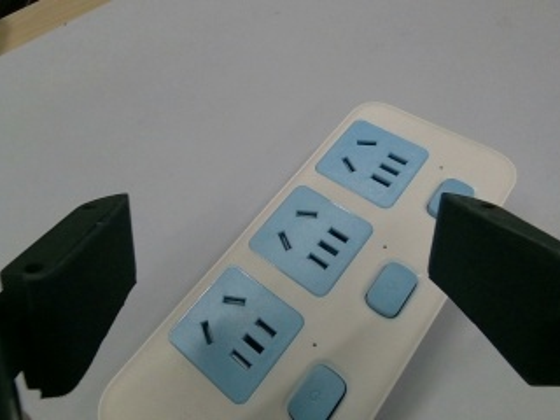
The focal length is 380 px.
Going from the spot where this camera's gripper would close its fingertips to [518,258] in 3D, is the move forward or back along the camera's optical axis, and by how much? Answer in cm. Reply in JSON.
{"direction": "back", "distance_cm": 3.7}

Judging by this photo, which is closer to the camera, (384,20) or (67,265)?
(67,265)

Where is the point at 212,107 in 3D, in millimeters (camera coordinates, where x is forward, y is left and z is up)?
(219, 40, 60)

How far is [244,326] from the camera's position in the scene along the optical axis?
0.410 feet

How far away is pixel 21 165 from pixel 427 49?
0.246 metres

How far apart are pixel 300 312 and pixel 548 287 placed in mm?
72

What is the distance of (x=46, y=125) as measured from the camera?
0.736ft

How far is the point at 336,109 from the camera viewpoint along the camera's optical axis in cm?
21.0

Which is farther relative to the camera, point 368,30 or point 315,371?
point 368,30

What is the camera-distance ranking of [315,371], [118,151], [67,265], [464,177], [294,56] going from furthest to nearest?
[294,56] → [118,151] → [464,177] → [315,371] → [67,265]

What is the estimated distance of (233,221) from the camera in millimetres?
180

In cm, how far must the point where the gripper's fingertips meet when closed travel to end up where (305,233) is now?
2.7

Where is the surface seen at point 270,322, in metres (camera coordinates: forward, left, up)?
(0.125, 0.003, -0.037)

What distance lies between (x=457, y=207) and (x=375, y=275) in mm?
46

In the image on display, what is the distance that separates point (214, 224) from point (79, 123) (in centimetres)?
11.6

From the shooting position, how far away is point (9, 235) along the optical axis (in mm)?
186

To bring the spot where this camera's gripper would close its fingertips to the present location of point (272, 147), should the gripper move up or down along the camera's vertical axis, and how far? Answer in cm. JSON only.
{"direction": "up", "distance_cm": 4.0}

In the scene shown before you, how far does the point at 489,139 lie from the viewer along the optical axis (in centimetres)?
19.1

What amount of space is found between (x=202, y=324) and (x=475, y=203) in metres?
0.089

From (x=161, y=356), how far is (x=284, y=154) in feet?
0.377

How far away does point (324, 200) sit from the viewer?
14.7 centimetres

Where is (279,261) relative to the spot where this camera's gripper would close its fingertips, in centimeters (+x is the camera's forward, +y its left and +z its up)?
(2.2, 0.3, -1.1)

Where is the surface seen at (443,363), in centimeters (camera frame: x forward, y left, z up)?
(14.3, -6.0, -5.6)

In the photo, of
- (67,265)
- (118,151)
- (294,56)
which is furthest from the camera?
(294,56)

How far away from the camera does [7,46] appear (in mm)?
291

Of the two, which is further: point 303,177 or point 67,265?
point 303,177

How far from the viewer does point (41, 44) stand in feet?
0.875
